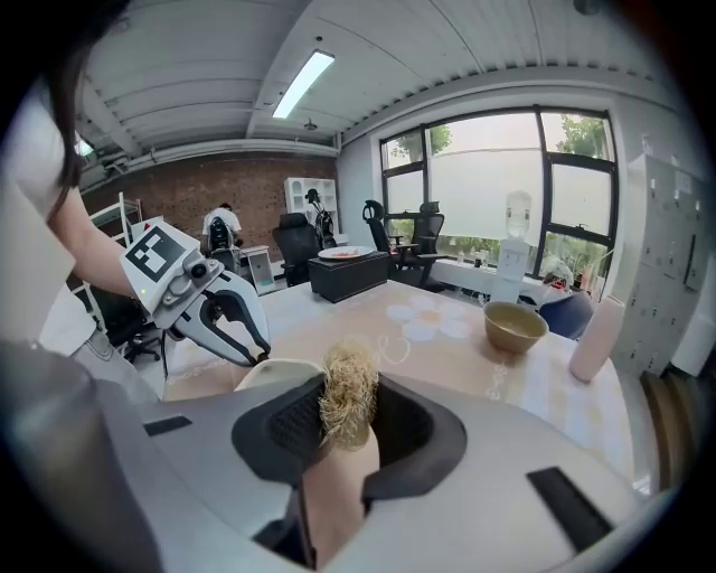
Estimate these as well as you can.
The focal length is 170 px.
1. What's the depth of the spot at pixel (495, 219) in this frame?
roughly 177 cm
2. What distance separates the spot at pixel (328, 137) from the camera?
roughly 274 cm
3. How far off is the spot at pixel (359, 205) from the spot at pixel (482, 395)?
roughly 350 cm
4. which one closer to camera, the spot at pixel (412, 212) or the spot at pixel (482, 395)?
the spot at pixel (482, 395)
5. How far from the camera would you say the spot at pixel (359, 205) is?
roughly 315 cm
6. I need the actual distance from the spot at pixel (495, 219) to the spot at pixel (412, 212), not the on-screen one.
roughly 135 cm
